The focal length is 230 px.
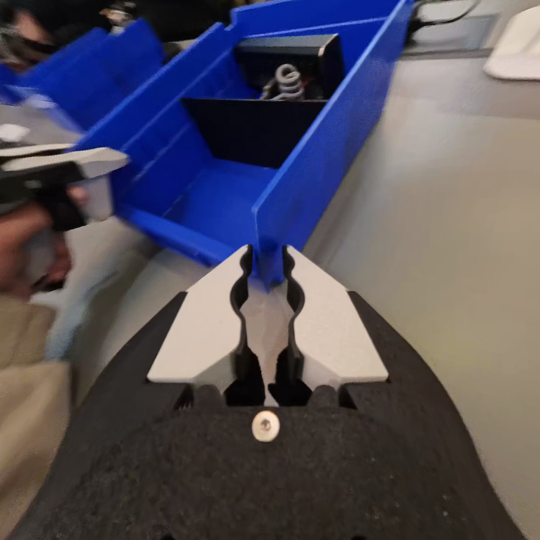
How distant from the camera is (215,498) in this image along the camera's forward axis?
0.132 feet

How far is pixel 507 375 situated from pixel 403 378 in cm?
12.7

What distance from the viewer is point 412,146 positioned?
0.778 ft

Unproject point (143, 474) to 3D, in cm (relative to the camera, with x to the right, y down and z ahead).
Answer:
(-2.4, 3.9, 4.3)

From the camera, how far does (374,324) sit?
0.08 m

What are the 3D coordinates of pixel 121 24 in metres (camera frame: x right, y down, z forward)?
(-0.491, -0.811, 0.747)

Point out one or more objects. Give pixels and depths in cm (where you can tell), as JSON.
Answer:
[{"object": "hub", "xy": [292, 55], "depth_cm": 22.1}, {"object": "coiled cable", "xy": [287, 80]}]

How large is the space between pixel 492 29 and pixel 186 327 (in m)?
0.52

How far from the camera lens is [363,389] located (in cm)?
6.0

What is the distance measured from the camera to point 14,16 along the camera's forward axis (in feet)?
1.74

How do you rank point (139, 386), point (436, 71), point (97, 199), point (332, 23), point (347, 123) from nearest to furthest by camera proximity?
point (139, 386) < point (347, 123) < point (97, 199) < point (332, 23) < point (436, 71)

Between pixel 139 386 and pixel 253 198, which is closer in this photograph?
pixel 139 386

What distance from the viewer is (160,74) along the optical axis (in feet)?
0.78

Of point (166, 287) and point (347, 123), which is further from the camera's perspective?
point (166, 287)

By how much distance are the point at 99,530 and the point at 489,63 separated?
45.7 cm

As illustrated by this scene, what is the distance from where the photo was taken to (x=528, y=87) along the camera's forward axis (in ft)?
0.77

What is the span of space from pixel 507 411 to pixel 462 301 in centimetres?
6.4

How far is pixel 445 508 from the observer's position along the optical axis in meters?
0.04
